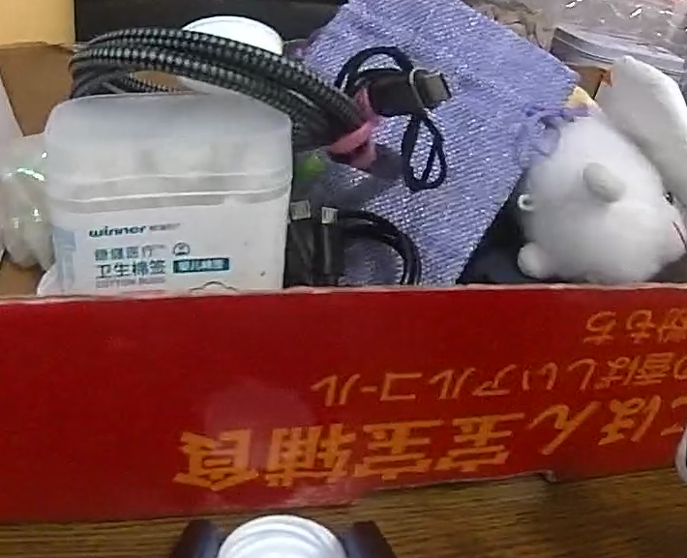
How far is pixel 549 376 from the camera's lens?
17.0 centimetres

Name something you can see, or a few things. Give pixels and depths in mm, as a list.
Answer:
- white plush toy (612, 210): 218 mm
- red cardboard box (389, 384): 159 mm
- purple pouch (485, 138): 249 mm
- cotton swab tub (171, 205): 183 mm

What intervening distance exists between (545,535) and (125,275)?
0.437ft

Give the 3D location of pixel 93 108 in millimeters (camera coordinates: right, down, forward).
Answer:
(-67, -48, 186)

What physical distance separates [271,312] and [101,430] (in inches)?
1.88

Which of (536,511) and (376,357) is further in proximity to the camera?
(536,511)

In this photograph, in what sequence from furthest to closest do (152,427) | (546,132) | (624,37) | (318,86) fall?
1. (624,37)
2. (546,132)
3. (318,86)
4. (152,427)

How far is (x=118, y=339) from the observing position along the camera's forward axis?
0.137 m

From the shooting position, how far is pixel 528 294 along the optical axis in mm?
153

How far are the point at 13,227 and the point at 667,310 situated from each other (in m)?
0.215

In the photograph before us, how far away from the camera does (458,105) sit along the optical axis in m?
0.253

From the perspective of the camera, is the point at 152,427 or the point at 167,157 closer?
the point at 152,427

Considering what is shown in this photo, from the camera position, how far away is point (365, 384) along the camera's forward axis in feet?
0.517

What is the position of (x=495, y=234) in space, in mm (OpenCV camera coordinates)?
(55, -16, 255)

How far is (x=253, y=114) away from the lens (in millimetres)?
191

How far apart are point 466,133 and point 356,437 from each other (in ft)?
0.421

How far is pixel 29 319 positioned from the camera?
130 mm

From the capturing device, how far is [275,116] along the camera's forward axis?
193mm
